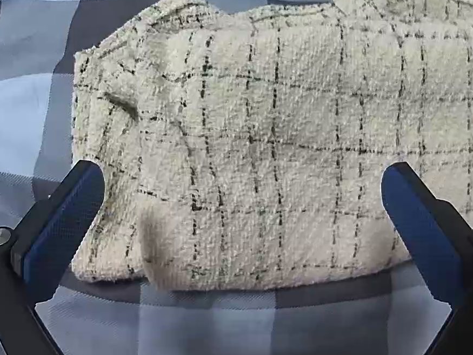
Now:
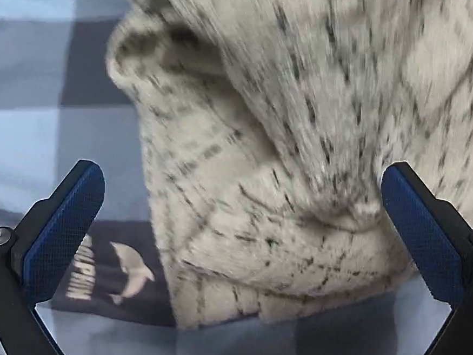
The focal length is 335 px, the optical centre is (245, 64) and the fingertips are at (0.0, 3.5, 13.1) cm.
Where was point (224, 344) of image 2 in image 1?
[207, 333]
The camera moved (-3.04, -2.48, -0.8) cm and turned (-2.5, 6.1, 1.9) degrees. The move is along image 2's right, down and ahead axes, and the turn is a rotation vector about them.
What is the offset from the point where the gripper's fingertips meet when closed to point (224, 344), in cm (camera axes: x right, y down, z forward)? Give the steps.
In image 1: (207, 333)
Lens distortion: too large to triangulate
Depth by eye ≈ 16.2 cm
Right of the camera ≈ -1.4 cm
Down from the camera ≈ 18.3 cm
Offset = (right, down, depth) - fingertips = (-1.4, 18.3, 16.2) - (0.0, 3.5, 13.1) = (-1.4, 14.8, 3.1) cm
Is that point where the fingertips would close? no
